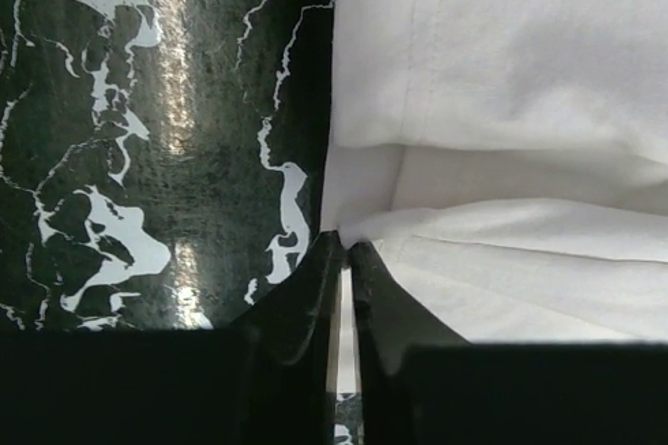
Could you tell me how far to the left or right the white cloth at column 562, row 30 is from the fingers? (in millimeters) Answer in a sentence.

I need to move sideways to line up with the white cloth at column 562, row 30, and the move is 58 mm right.

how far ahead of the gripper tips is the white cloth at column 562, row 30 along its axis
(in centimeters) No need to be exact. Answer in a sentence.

To be level with the white cloth at column 562, row 30, the gripper must still advance 4 cm.

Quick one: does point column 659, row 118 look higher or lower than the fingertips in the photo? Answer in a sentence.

Point column 659, row 118 is higher in the photo.

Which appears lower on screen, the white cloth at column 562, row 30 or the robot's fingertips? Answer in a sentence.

In the image, the robot's fingertips appear lower than the white cloth at column 562, row 30.

